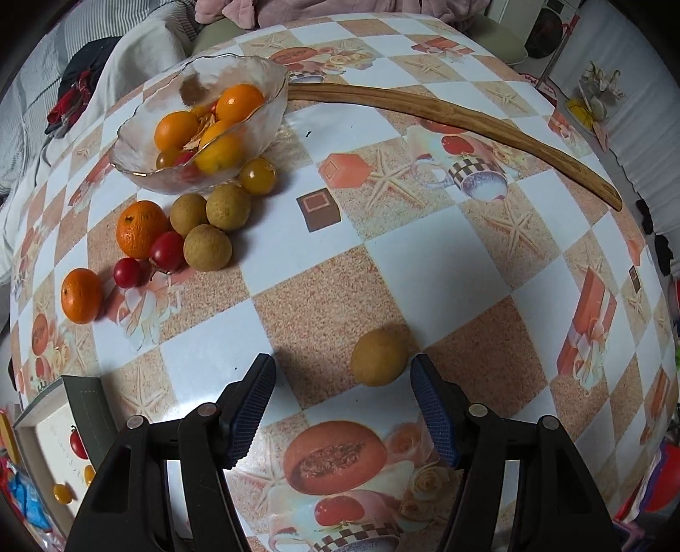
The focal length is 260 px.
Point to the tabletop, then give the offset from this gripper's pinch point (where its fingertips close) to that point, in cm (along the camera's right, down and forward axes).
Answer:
(424, 271), offset (4.4, -4.4, 0.4)

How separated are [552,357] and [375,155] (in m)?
0.17

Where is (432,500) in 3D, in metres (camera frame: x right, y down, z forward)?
(0.050, 0.116, 0.103)

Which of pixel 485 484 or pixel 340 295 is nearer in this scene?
pixel 485 484

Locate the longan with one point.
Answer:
[378,355]

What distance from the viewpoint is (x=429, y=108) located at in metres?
0.16

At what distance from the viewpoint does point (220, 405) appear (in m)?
0.07

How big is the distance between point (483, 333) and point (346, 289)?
0.259 ft

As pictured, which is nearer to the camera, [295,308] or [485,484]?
[485,484]

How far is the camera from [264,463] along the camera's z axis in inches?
4.32

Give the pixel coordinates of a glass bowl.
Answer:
(140, 170)

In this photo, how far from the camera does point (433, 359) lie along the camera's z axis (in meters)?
0.12

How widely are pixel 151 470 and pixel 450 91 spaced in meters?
0.31

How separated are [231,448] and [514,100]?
0.36 meters

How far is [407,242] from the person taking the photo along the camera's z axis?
0.14 metres

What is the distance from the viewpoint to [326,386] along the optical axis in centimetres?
12.1

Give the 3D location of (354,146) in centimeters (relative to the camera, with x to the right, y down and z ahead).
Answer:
(0.8, -9.6, 15.6)

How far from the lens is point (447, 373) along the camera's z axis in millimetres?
122

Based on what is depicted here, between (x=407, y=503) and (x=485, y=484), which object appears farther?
(x=407, y=503)

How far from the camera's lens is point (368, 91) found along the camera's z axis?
0.16m

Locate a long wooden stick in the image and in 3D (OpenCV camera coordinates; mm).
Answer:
(467, 117), at (99, -136, 157)
